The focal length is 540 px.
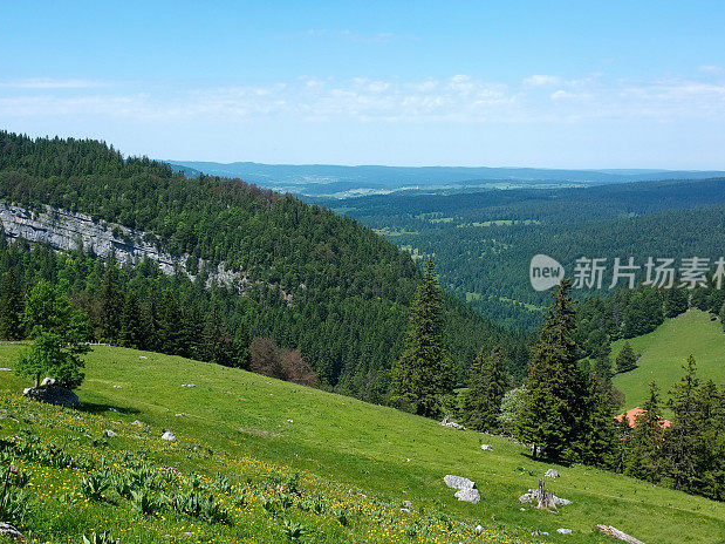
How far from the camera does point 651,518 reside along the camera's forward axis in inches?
1348

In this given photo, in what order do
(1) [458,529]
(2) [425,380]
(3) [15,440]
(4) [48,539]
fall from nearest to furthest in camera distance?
1. (4) [48,539]
2. (3) [15,440]
3. (1) [458,529]
4. (2) [425,380]

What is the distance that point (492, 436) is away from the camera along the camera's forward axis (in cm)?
6005

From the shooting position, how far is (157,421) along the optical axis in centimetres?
3744

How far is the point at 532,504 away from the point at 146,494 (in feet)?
91.3

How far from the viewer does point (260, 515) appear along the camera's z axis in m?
15.2

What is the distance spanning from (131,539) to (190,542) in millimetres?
1302

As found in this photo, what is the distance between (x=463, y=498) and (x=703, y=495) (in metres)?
46.2

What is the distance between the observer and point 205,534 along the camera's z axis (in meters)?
12.2

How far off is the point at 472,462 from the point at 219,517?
3595cm

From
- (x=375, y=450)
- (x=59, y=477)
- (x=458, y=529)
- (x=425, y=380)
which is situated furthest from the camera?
(x=425, y=380)

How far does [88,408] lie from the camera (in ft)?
118

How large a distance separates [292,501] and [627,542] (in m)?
21.1

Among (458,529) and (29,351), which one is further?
(29,351)

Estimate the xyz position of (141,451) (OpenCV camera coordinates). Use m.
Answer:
(-10.03, 8.16, 23.78)

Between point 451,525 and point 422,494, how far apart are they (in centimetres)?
1109

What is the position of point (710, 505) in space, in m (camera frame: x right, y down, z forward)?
(26.92, 18.21, 44.32)

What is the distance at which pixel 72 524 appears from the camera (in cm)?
1066

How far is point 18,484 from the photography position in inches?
464

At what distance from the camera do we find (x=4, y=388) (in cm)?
3679

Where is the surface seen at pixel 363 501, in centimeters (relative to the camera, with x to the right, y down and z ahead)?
(1, 1031, 2440)

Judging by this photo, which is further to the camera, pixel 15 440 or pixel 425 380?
pixel 425 380
